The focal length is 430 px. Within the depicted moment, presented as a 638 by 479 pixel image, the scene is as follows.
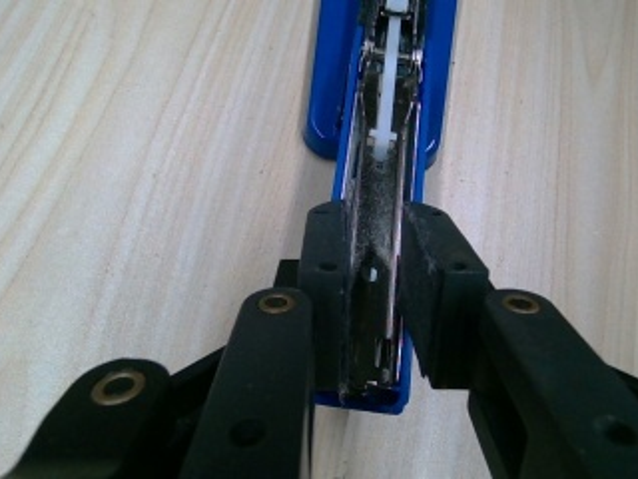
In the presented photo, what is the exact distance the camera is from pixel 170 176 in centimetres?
15.2

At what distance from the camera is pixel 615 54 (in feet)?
0.61

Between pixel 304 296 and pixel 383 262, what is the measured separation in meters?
0.03

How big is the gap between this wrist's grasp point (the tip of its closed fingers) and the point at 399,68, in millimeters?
56

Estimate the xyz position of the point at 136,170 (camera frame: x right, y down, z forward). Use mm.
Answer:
(-62, -24, 152)

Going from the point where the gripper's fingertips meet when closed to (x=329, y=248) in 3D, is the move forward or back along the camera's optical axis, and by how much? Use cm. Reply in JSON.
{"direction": "back", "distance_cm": 2.5}

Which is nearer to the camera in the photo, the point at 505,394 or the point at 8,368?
the point at 505,394

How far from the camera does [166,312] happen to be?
13.7cm

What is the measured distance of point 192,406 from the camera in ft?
0.23

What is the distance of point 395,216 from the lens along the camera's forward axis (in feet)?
0.35

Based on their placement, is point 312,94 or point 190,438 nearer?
point 190,438

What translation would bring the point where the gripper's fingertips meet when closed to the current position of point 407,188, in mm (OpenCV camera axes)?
(6, -15, 0)

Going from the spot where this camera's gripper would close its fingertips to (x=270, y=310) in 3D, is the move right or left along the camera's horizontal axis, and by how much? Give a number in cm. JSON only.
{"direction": "left", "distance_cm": 2.5}

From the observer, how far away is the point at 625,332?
5.67 inches

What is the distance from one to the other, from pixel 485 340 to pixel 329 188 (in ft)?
0.30

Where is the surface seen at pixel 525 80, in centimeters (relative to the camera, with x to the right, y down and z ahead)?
(8.7, -6.7, 17.7)

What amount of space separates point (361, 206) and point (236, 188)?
6.0 cm

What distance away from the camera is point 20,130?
0.507 feet

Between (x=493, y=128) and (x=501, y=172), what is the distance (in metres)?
0.02

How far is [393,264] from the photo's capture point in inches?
4.07

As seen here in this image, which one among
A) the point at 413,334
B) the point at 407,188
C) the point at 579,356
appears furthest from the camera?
the point at 407,188

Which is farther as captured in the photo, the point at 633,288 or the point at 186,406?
the point at 633,288

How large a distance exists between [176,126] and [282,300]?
0.11m

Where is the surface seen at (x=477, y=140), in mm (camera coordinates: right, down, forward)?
(62, -39, 165)

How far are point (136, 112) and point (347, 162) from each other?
9.1 centimetres

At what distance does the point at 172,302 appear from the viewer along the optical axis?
0.454 ft

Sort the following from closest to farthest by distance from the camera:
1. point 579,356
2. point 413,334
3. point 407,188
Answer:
point 579,356 → point 413,334 → point 407,188
